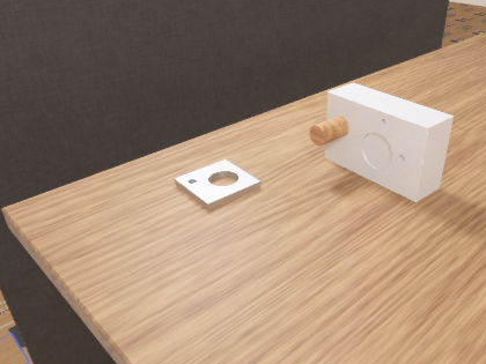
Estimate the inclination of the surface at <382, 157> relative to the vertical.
0 deg

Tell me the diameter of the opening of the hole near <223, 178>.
1.5in

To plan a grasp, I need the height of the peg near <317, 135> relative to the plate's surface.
1.7in

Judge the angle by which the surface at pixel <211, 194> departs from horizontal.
1 deg

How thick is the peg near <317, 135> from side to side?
1.0in

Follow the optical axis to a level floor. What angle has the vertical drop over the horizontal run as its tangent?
31 deg

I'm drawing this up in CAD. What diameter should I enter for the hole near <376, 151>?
1.8in

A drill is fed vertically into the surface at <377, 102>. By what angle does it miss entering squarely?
1 deg

